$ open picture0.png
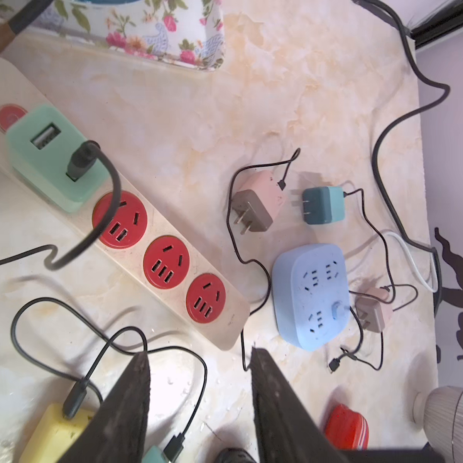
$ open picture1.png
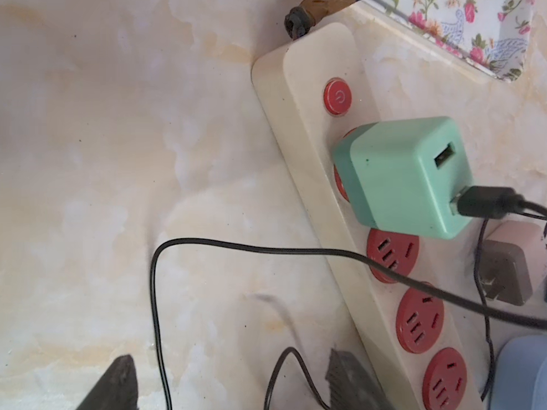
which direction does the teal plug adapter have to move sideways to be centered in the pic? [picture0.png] Right.
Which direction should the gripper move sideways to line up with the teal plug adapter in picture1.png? Right.
